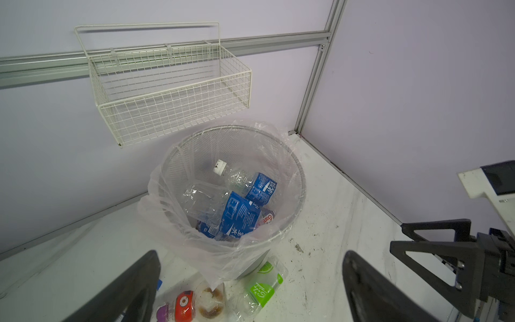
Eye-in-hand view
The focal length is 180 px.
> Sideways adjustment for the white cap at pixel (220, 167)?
It's 6.9 centimeters left.
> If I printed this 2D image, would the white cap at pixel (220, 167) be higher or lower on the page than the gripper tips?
In the 2D image, the white cap at pixel (220, 167) appears higher than the gripper tips.
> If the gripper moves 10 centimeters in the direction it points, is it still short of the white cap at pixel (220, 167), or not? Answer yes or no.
yes
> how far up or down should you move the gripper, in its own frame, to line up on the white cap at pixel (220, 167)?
The gripper should go 11.3 centimeters down.
